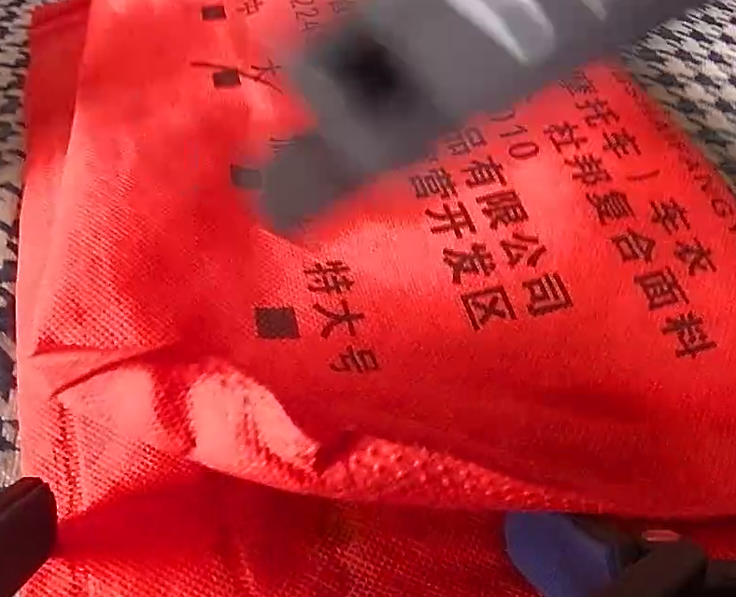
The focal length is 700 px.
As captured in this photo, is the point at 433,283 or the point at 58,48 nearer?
the point at 433,283

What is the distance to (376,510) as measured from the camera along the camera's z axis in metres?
0.145

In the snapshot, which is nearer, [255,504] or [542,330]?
[255,504]

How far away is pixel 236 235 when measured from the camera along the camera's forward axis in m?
0.201

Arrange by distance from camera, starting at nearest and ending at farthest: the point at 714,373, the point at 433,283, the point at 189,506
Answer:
the point at 189,506, the point at 714,373, the point at 433,283

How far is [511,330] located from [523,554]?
2.60 inches

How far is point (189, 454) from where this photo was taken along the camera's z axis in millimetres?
144

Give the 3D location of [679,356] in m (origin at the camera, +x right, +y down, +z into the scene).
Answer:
(0.082, 0.014, 0.170)

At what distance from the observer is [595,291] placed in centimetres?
18.5

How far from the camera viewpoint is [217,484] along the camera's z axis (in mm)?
146

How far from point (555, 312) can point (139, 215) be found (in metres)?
0.123

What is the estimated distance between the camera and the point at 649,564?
8.4cm

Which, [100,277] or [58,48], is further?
[58,48]

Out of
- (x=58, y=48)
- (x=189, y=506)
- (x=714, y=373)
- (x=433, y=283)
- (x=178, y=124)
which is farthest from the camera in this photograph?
(x=58, y=48)

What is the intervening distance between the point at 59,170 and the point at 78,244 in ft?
0.209

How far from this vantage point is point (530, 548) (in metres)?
0.124

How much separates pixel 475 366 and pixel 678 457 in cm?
5.6

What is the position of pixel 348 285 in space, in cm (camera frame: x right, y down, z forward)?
(-0.5, -0.3, 18.9)

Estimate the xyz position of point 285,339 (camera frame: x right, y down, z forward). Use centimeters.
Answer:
(-2.1, 1.0, 17.6)

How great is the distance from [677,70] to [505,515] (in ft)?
0.945

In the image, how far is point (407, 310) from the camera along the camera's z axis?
18.4 centimetres

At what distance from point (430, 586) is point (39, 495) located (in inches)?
3.19

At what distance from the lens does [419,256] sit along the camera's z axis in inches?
7.73
